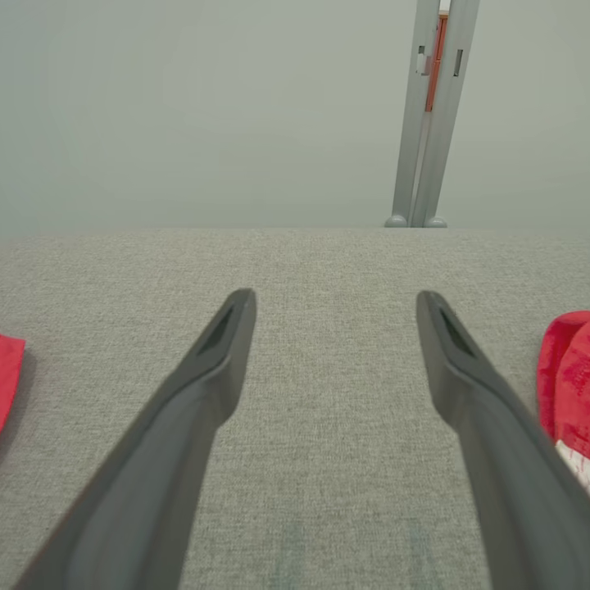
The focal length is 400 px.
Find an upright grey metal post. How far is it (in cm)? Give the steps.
Pixel: (426, 123)
Endpoints: (405, 109), (456, 117)
Span in pixels = √((456 − 405)² + (117 − 109)²) = 52 px
Actual span ≈ 7.8 cm
Distance = focal length × actual span / span in pixels = 400 × 7.8 / 52 = 60.0 cm
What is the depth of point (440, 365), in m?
0.084
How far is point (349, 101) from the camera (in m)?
0.590
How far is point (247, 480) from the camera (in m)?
0.174
